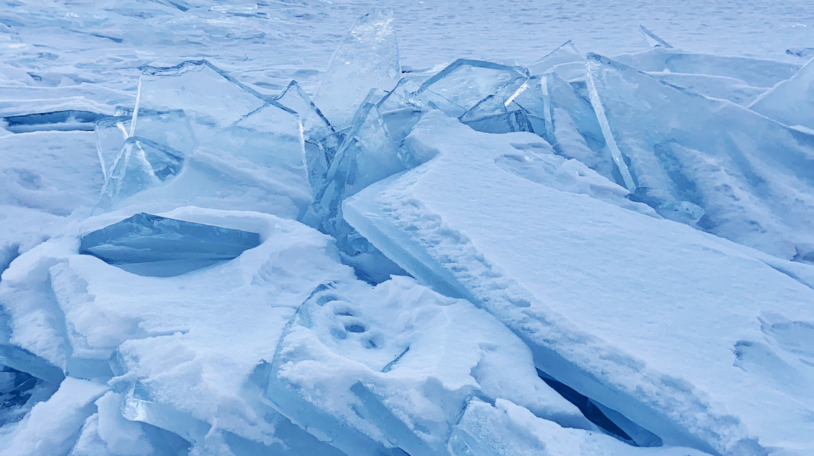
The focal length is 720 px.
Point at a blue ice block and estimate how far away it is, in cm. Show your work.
Position in the image: (165, 245)
Opposite edges: (81, 245), (260, 242)
Size in the image = √((260 − 81)² + (245 − 242)²) = 179 px
Actual size ≈ 52.0 cm
Depth = focal length × actual size ÷ size in the image = 720 × 52.0 ÷ 179 = 209.2 cm
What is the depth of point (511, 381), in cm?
169.0
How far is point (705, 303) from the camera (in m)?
1.83
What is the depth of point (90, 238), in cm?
208.9
